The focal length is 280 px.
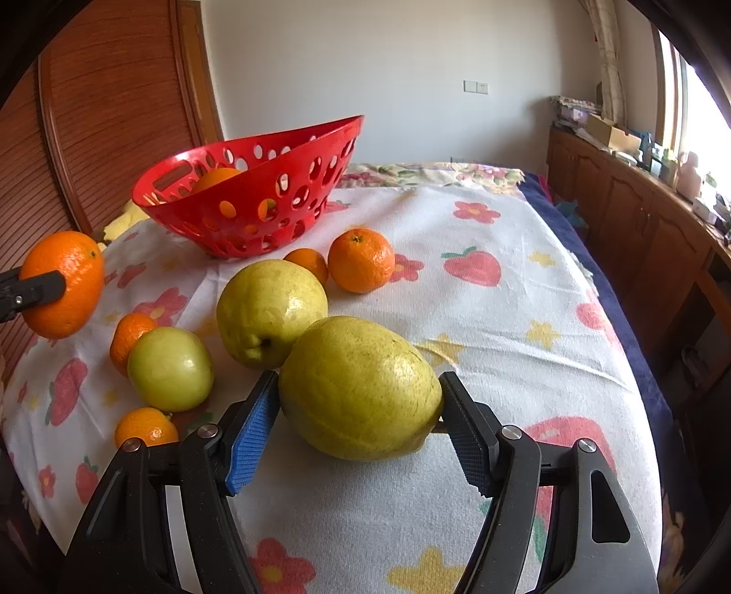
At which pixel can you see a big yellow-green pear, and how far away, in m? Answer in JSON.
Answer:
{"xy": [361, 389], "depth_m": 0.088}

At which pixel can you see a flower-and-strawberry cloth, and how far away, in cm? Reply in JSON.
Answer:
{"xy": [503, 292], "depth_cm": 18.5}

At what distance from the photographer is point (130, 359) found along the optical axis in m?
0.112

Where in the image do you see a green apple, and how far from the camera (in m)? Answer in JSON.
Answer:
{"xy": [172, 368], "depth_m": 0.112}

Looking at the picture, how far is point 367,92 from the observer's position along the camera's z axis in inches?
60.72

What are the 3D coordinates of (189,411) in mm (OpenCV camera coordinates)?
(-99, 64, 135)

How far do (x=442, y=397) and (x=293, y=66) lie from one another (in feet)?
7.273

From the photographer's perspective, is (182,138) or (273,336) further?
(182,138)

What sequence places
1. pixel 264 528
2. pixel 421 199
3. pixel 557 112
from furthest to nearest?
pixel 557 112, pixel 421 199, pixel 264 528

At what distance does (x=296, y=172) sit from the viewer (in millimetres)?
174

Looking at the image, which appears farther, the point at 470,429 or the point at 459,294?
the point at 459,294

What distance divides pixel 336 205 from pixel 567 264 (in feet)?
0.828

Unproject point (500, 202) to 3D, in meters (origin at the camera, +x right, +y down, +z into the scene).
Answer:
(0.173, -0.123, 0.296)

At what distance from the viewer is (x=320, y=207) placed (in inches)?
9.96

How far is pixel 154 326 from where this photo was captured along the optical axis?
0.500 feet

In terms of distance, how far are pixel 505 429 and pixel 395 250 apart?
0.184m

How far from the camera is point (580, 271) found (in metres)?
0.195

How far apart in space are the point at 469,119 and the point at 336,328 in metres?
2.081

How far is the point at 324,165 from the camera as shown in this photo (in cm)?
18.9

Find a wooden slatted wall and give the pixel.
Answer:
[105,119]

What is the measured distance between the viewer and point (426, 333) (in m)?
0.166
